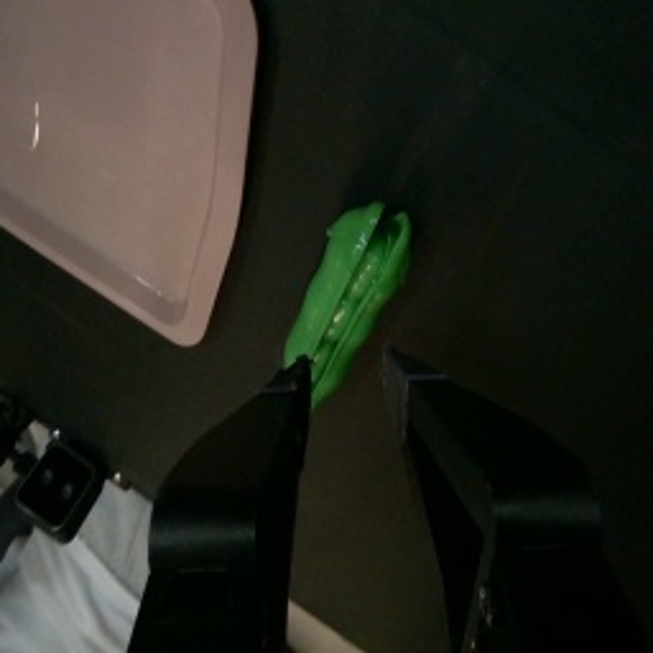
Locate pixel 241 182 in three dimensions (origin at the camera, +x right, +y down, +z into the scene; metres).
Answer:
(-0.042, -0.051, 0.190)

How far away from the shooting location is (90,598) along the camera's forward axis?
1.374ft

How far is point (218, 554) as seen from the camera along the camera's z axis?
7.0cm

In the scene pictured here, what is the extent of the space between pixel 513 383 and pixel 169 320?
0.19 meters

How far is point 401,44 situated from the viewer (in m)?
0.15

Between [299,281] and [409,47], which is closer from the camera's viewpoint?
[409,47]

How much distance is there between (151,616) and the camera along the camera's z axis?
2.60 inches

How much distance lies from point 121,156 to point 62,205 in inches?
2.28

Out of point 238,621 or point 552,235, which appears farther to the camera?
point 552,235

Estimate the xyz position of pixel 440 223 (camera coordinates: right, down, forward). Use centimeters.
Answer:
(4.8, -3.3, 17.4)

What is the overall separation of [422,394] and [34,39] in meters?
0.23

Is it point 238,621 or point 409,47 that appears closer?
point 238,621

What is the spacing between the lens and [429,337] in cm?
19.6

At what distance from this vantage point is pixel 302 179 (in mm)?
187

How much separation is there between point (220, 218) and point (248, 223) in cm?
1.4

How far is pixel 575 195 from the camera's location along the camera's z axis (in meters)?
0.15

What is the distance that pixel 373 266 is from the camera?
0.17m

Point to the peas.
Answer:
(350, 281)
